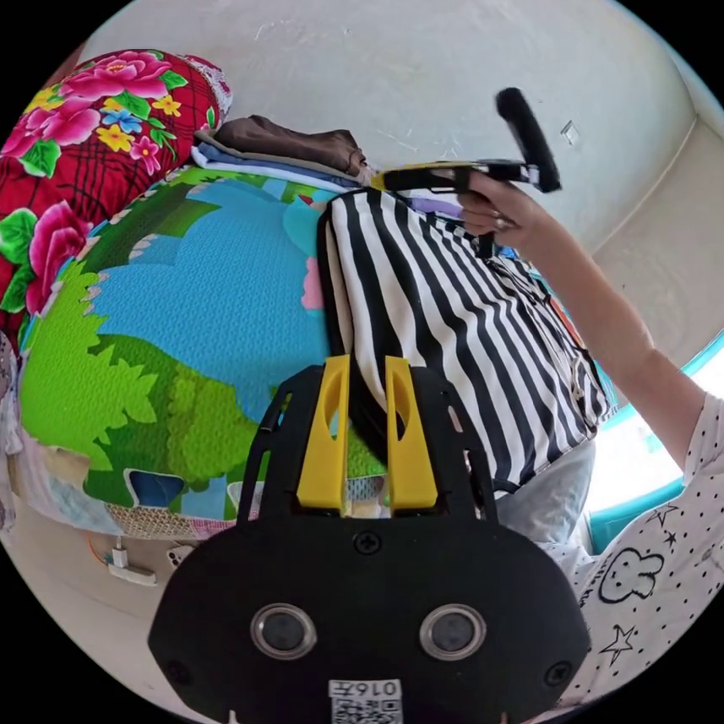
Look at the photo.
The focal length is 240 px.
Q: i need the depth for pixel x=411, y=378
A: 0.10 metres.
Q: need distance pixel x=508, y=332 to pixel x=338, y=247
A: 0.45 metres.
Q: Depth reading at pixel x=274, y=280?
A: 0.33 metres.
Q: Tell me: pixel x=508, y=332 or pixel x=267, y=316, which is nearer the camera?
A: Pixel x=267, y=316.
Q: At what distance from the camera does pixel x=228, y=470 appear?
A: 0.19 metres.
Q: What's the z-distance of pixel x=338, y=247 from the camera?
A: 0.40 metres.
